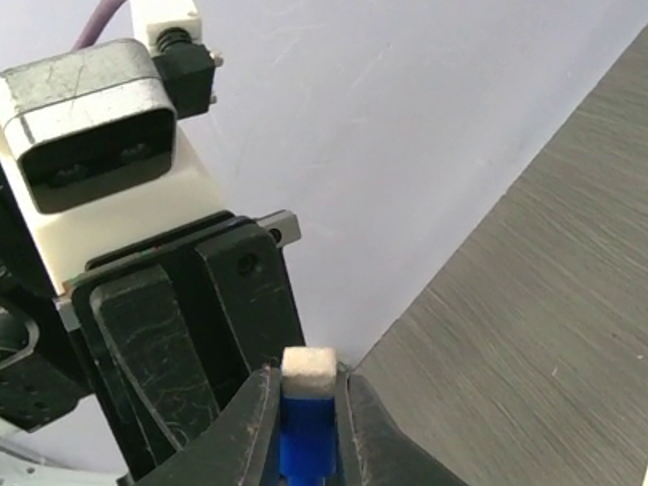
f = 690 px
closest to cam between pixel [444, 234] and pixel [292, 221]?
pixel [292, 221]
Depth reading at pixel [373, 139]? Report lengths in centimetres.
71
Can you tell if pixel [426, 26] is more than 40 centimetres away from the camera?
yes
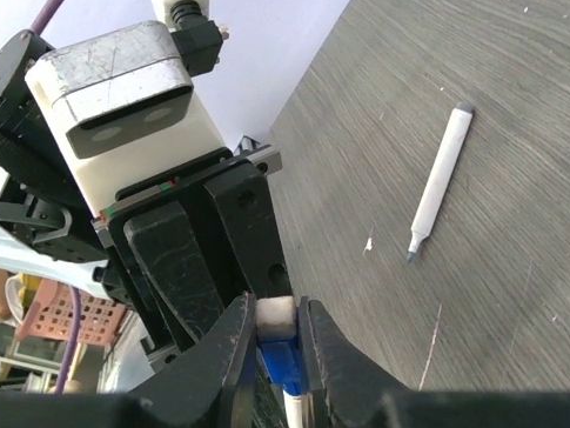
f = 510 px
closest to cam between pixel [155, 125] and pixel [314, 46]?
pixel [155, 125]
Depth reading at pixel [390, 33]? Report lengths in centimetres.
48
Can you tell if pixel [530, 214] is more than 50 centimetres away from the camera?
no
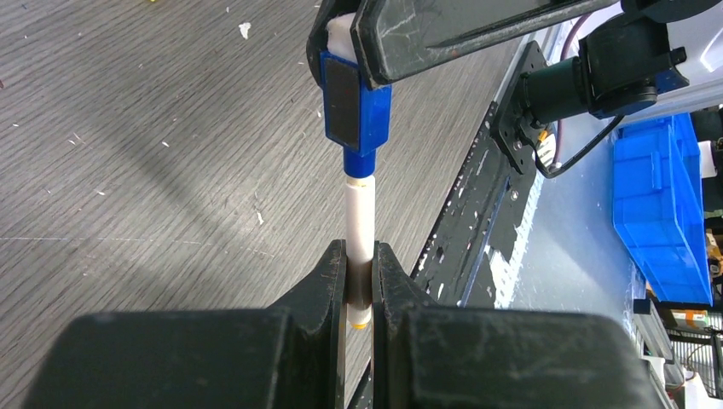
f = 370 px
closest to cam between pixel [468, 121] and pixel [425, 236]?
pixel [425, 236]
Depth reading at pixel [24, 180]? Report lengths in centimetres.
13
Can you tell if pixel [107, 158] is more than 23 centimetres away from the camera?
no
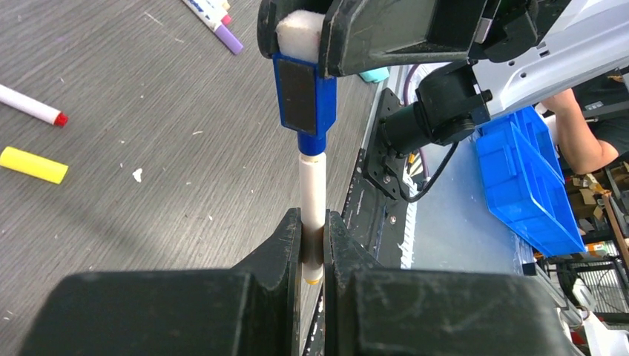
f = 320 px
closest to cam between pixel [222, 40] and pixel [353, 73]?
pixel [353, 73]
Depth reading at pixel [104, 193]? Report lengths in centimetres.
22
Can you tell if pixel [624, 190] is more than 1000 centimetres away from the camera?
no
